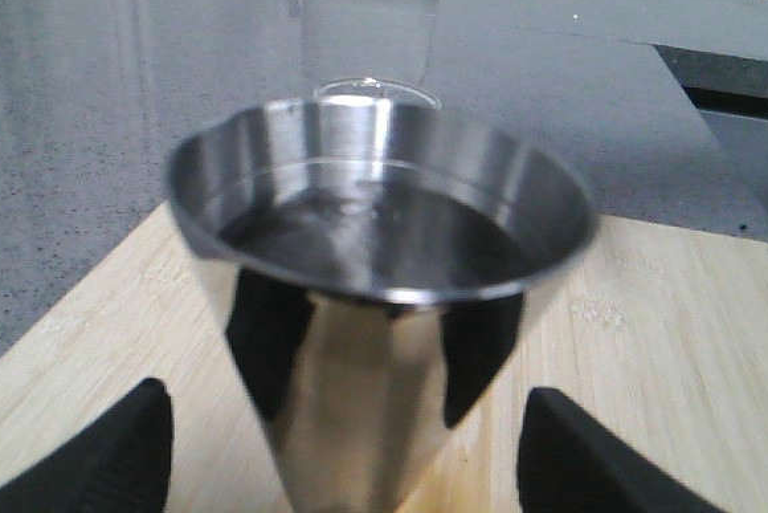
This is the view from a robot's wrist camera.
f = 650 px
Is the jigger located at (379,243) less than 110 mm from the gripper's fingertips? Yes
